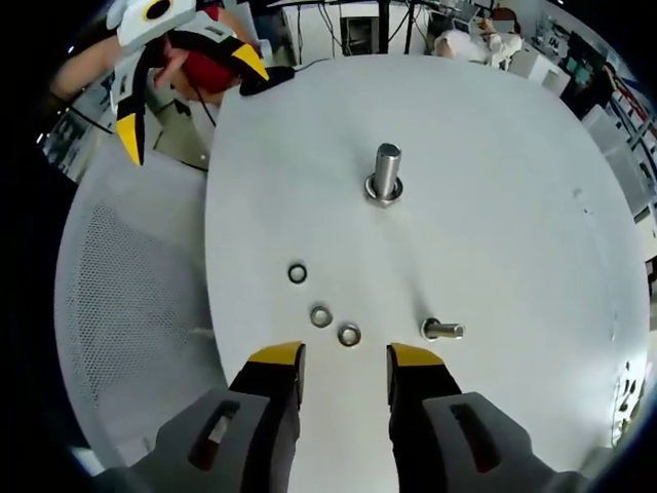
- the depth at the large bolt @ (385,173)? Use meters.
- 0.167 meters.
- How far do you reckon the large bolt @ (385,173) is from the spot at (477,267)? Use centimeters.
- Approximately 12.7 centimeters.
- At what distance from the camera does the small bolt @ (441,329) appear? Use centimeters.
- Estimated at 13.5 centimeters.
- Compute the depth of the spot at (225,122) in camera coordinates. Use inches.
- I'd say 11.5 inches.
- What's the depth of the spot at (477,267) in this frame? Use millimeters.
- 181 millimeters from the camera.
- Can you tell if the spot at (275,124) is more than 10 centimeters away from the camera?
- yep
